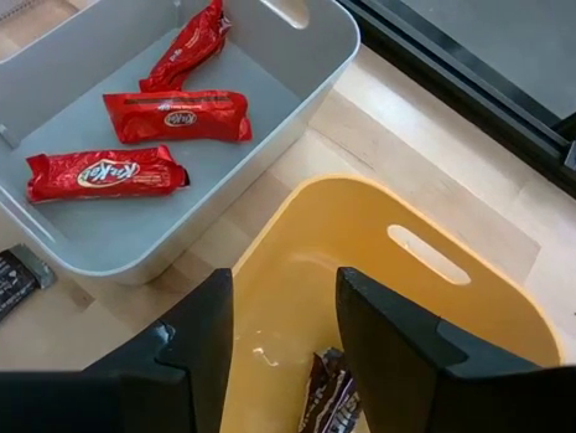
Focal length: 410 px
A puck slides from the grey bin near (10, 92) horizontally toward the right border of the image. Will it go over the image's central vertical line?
yes

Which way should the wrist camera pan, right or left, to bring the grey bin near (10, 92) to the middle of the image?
left

